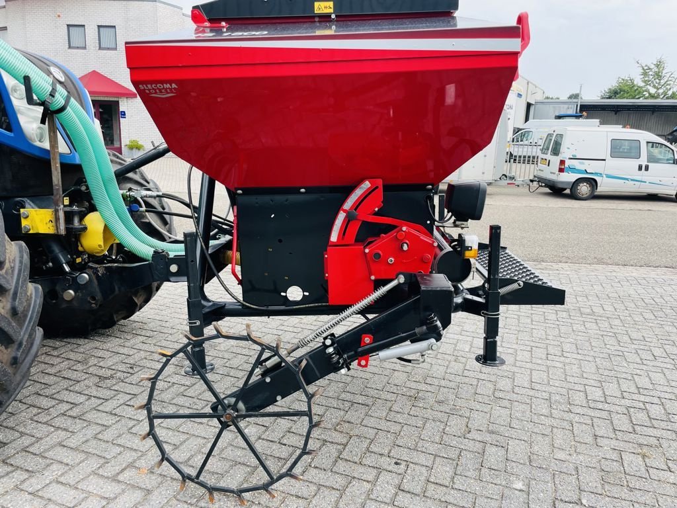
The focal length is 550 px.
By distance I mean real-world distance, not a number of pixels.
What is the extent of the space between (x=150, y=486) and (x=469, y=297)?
1614mm

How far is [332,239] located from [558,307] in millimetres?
3069

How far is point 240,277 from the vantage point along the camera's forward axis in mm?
2543

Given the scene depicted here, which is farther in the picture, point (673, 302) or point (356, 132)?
point (673, 302)

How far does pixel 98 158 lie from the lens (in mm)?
2732

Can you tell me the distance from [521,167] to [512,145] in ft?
2.13

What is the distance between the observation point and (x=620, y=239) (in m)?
7.93

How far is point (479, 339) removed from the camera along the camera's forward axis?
391 cm

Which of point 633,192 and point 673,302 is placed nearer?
point 673,302

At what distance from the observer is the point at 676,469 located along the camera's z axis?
2426 millimetres

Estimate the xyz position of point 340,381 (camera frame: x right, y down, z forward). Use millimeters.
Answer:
(14, 751, 3201)

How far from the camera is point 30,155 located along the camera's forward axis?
8.84 ft

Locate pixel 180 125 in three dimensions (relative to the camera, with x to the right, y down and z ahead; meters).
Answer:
(-0.59, -0.48, 2.03)

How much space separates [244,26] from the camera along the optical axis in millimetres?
2158

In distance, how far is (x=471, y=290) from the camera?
273cm

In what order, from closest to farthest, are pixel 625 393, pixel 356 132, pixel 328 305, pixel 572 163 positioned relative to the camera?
pixel 356 132 → pixel 328 305 → pixel 625 393 → pixel 572 163

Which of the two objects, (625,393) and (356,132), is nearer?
(356,132)

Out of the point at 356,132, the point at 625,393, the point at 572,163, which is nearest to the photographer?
the point at 356,132

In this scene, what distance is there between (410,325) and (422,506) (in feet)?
2.36

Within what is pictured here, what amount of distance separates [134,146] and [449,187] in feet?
65.6

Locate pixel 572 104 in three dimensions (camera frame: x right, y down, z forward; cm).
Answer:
(1030, -655, 2398)

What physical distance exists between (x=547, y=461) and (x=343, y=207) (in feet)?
4.83

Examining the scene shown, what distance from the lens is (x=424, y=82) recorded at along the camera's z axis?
1904 mm
